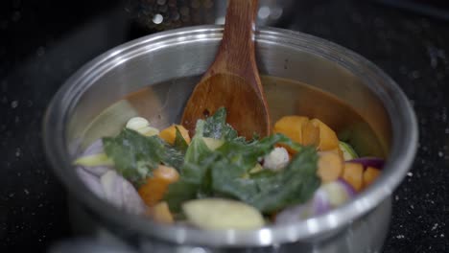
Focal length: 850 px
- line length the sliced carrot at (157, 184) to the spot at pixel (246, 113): 3.6 inches
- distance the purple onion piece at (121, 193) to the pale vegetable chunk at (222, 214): 2.7 inches
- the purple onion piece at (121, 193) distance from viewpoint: 18.6 inches
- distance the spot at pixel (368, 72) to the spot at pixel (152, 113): 5.7 inches
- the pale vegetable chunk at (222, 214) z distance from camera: 17.0 inches
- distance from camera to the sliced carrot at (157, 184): 19.1 inches
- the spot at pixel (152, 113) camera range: 22.1 inches
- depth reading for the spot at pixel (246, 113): 21.7 inches
